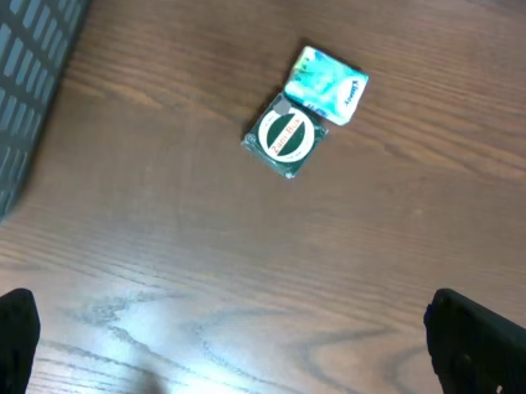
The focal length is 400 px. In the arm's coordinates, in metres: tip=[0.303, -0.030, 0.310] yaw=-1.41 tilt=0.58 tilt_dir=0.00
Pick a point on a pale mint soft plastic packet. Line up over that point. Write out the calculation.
Pale mint soft plastic packet: at (326, 84)
Spot straight below the gripper: (195, 239)
Error right in the picture ≈ 0.126 m
Error up in the picture ≈ 0.154 m
Picture right, in the arm's axes = (cos(yaw), sin(yaw)) = (cos(-1.41), sin(-1.41)) = (0.160, -0.987)
Picture up, in the arm's axes = (-sin(yaw), cos(yaw)) = (0.987, 0.160)
Move = error right × picture right + error up × picture up = 0.126 × (0.160, -0.987) + 0.154 × (0.987, 0.160) = (0.172, -0.100) m
Target = tip + move = (0.303, -0.030) + (0.172, -0.100) = (0.475, -0.130) m
Distance to move = √(0.172² + (-0.100)²) = 0.199 m
Lined up before the move (within 0.02 m)? 0.199 ≥ 0.02, so no
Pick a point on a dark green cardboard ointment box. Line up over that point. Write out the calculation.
Dark green cardboard ointment box: at (288, 133)
Spot straight below the gripper: (195, 239)
Error right in the picture ≈ 0.089 m
Error up in the picture ≈ 0.106 m
Picture right, in the arm's axes = (cos(yaw), sin(yaw)) = (cos(-1.41), sin(-1.41)) = (0.160, -0.987)
Picture up, in the arm's axes = (-sin(yaw), cos(yaw)) = (0.987, 0.160)
Move = error right × picture right + error up × picture up = 0.089 × (0.160, -0.987) + 0.106 × (0.987, 0.160) = (0.119, -0.071) m
Target = tip + move = (0.303, -0.030) + (0.119, -0.071) = (0.422, -0.101) m
Distance to move = √(0.119² + (-0.071)²) = 0.139 m
Lined up before the move (within 0.02 m)? 0.139 ≥ 0.02, so no
